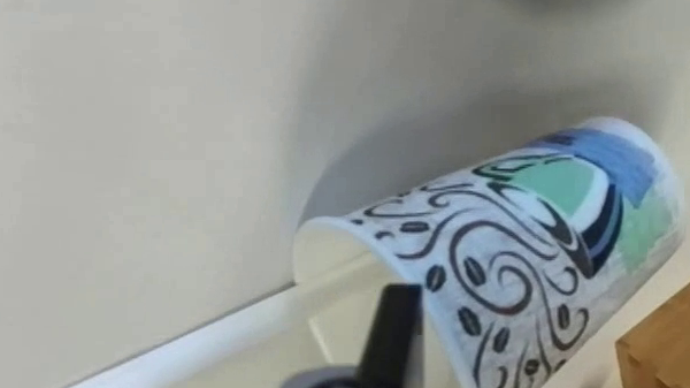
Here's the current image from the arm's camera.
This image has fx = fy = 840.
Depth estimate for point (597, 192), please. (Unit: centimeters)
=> 25
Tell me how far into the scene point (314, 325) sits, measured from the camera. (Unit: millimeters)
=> 291
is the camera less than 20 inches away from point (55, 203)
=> Yes
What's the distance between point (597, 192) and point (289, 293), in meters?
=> 0.10
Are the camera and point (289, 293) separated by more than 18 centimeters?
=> Yes
